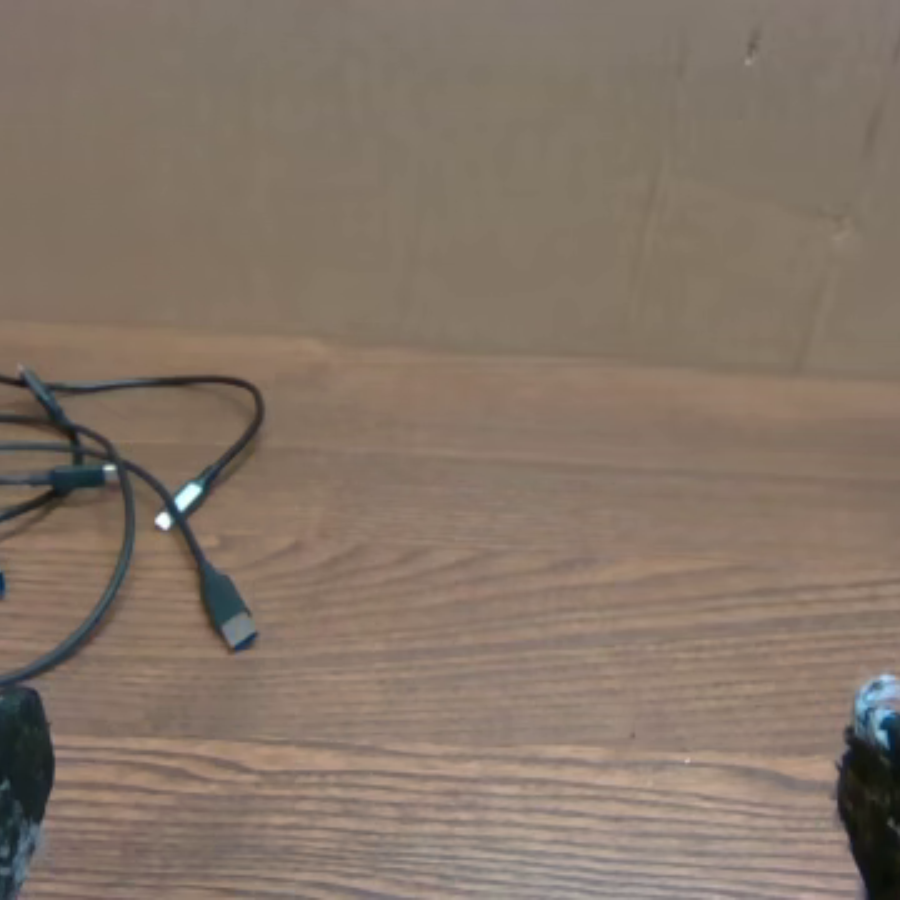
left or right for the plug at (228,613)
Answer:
left
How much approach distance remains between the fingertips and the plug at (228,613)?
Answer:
8.0 inches
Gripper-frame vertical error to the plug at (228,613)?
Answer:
5.4 inches down
